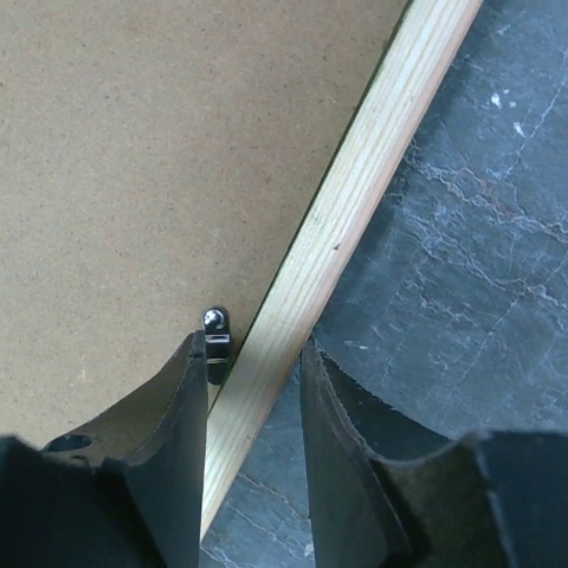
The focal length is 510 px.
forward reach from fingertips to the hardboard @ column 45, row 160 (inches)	1.6
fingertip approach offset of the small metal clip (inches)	0.3
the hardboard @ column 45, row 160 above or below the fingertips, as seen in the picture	above
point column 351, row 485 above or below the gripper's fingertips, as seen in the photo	below
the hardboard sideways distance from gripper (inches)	2.4 to the left
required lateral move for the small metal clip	left
